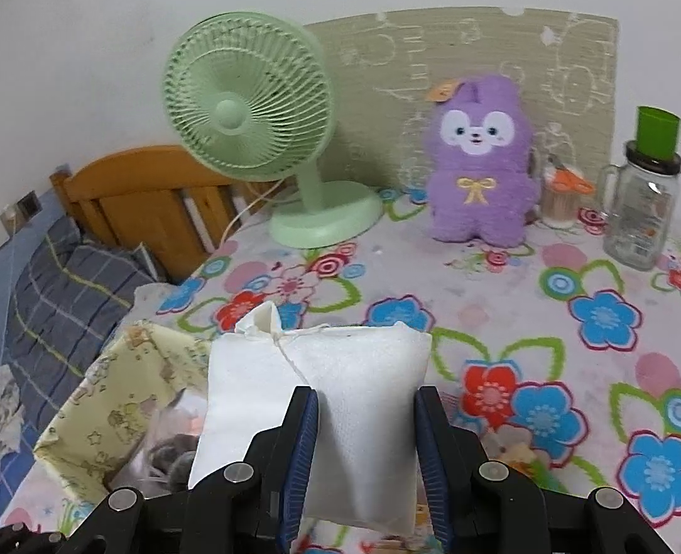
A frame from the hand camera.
Please report the distance between the lens and pixel 269,230. Report lengths in m. Number only.
0.579

Please report the distance between the lens and pixel 110,116. Report lengths in m. Number only.
0.797

Please report the distance between the lens and pixel 261,522. Report lengths in m. Number only.
0.064

Please report the distance between the lens and pixel 643,464. Report lengths in m. Number only.
0.202

Please report the distance between the lens and pixel 666,234. Report lengths in m. Number only.
0.324

Please report the distance between the lens and pixel 441,333. Report lengths in m. Number only.
0.360

What distance separates pixel 61,242 from the camera? Report lengths in m. Number only.
1.035

how far is pixel 261,522 from pixel 441,333 in real life
Report lengths in m. Number only.
0.316

